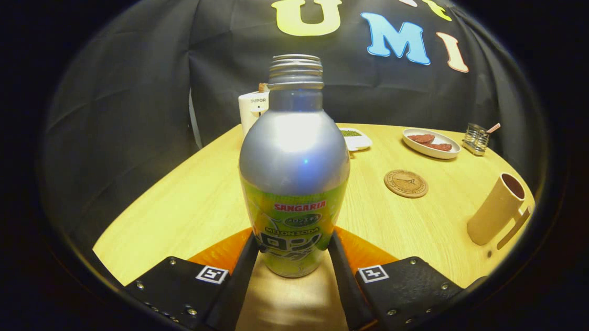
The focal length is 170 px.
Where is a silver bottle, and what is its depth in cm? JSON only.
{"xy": [293, 165], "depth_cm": 7.5}
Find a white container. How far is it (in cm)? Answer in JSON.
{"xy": [254, 110], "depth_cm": 36.8}
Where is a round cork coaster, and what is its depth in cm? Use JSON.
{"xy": [406, 183], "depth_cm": 27.9}
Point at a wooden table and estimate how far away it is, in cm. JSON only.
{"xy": [190, 202], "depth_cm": 26.1}
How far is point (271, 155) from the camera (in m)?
0.076
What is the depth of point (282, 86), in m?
0.075
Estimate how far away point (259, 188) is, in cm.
8.0
